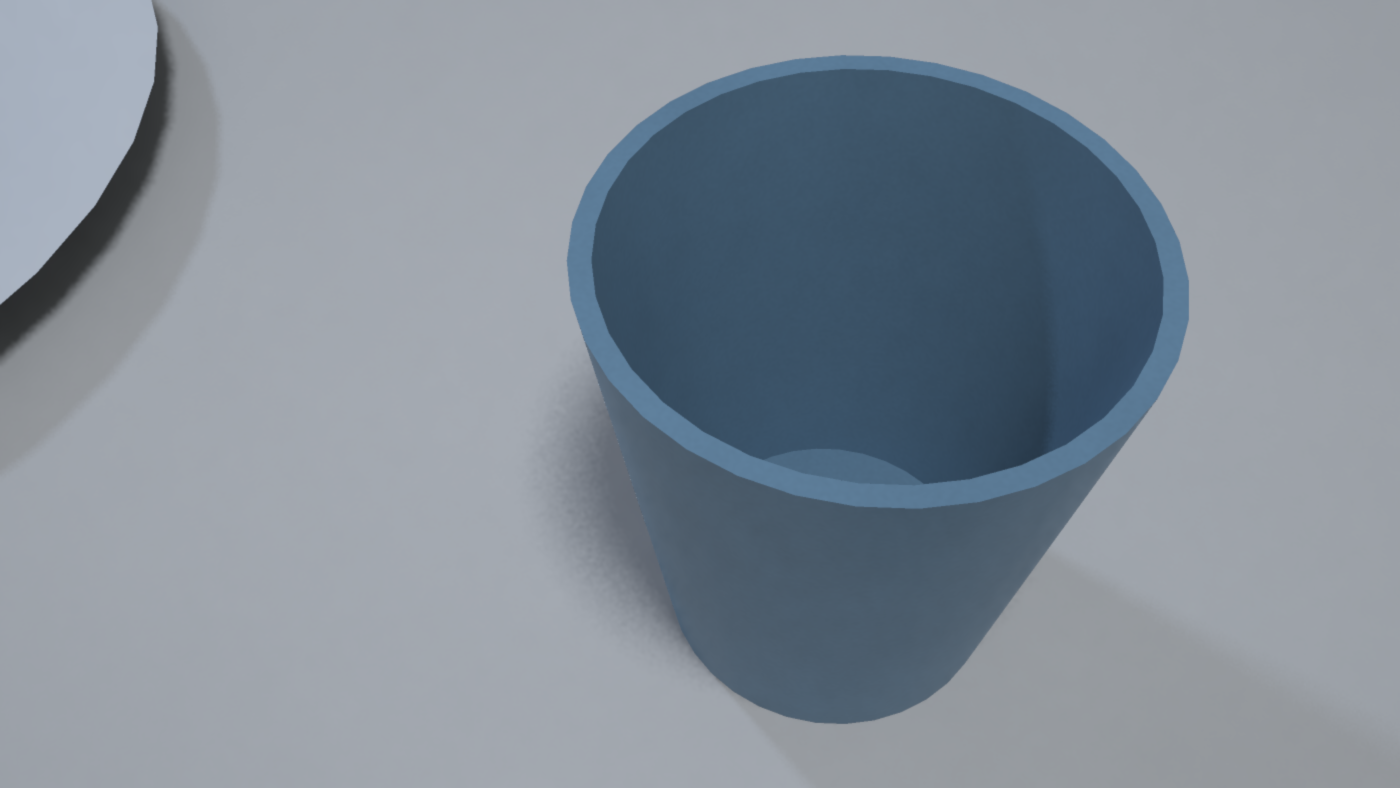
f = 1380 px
Question: What distance separates the point at (1099, 531) from the camera, in inches? Use a full sentence.
Answer: The image puts the point at (1099, 531) at a depth of 9.3 inches.

Question: How much more remote from the camera is the cup at (866, 355) than the point at (625, 191), in inches? Use a full sentence.
Answer: How much farther the cup at (866, 355) is than the point at (625, 191) from the camera: 1.8 inches.

Question: Could you estimate how far the point at (1200, 653) is from the camera, in inches? Use a full sentence.
Answer: In camera coordinates, the point at (1200, 653) has a depth of 8.8 inches.

Question: Please report the distance between the lens and the point at (1214, 579). (Unit: inches) Use a full sentence.
Answer: From the lens, the point at (1214, 579) is about 9.1 inches away.

